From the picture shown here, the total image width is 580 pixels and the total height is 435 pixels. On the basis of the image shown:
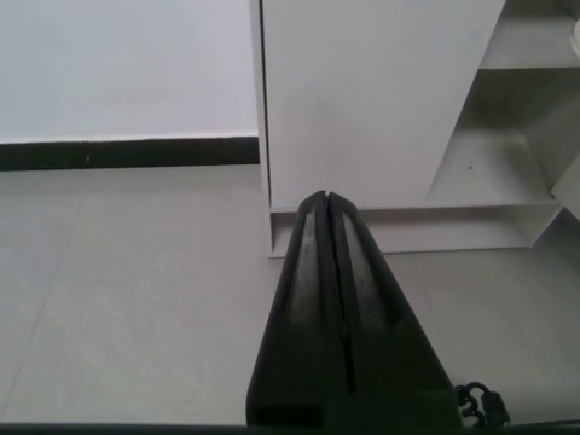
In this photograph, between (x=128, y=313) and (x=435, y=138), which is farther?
(x=128, y=313)

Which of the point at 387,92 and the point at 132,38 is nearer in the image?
the point at 387,92

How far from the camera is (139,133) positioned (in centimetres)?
71.9

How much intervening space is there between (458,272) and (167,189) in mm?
538

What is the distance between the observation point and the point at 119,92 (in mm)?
662

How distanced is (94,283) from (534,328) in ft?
2.257

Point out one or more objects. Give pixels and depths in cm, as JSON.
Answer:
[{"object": "tiled floor", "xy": [91, 277], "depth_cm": 62.5}]

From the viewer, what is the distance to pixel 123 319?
0.584 metres

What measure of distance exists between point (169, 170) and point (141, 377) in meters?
0.385

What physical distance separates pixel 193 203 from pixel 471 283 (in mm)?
498

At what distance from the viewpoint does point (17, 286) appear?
614 mm

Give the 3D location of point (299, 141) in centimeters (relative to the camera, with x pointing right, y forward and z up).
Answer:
(1.1, 47.2, 9.1)

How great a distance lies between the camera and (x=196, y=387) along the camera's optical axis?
52.9cm

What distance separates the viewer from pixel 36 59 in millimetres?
617

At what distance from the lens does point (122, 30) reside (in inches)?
23.39

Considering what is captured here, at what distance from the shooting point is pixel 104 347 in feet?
1.833

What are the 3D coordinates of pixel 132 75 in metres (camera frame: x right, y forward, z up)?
(-0.258, 0.644, 0.232)
